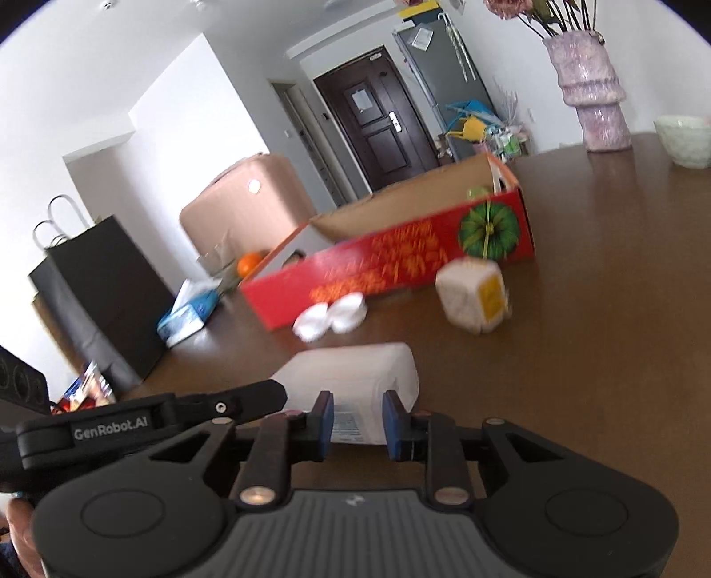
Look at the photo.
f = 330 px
Depth reading at point <377, 178>? A rough figure will do. Answer: 181 in
depth of the caps seen at <331, 315>
A rough figure will do. Answer: 13 in
Which one's nearer, the carton seen at <475, 295> or the black bag seen at <102, 303>? Answer: The carton
How much more remote from the camera is point <170, 102> than the tissue pack seen at <189, 313>? A rough figure will do. Answer: 71 in
Between point <384, 477> and the box seen at <400, 266>, what's closest to the camera? Answer: Point <384, 477>
Guess how far point <270, 44> is from the lens. A rough figure will do. Answer: 119 in
Distance from the tissue pack seen at <189, 313> to the carton seen at <475, 295>? A rough figure will do. Answer: 21 in
